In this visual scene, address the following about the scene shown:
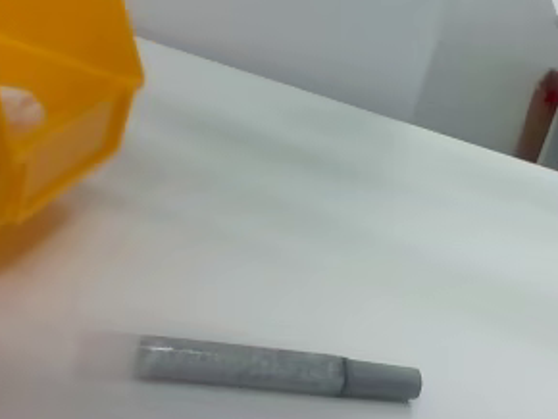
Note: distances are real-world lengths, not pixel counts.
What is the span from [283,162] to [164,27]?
0.24 metres

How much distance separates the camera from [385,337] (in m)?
0.49

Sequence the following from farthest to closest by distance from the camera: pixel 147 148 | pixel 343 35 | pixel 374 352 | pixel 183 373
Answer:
pixel 343 35, pixel 147 148, pixel 374 352, pixel 183 373

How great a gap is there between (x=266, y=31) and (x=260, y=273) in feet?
1.19

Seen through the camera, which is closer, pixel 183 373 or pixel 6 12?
pixel 183 373

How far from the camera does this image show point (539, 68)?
9.232 feet

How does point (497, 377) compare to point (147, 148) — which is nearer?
point (497, 377)

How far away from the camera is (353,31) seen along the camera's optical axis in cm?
83.7

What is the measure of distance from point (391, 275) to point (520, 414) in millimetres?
109

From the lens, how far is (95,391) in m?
0.40

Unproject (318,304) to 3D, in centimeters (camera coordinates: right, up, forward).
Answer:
(1.7, -4.1, 50.3)

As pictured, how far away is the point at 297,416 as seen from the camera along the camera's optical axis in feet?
1.37

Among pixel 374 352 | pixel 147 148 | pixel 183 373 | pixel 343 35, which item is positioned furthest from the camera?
pixel 343 35

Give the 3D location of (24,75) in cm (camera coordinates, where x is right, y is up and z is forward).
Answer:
(-11.5, 6.0, 52.3)

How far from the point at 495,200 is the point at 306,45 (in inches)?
8.49

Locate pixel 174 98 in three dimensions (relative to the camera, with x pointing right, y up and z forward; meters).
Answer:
(-0.064, 0.068, 0.713)

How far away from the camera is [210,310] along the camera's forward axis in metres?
0.47

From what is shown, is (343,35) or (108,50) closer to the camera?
(108,50)

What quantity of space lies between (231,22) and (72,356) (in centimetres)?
47.3

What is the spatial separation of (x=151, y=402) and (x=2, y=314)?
2.68 inches

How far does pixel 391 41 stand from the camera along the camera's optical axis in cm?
83.8

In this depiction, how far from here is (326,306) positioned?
0.50 m

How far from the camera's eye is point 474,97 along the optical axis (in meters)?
2.87
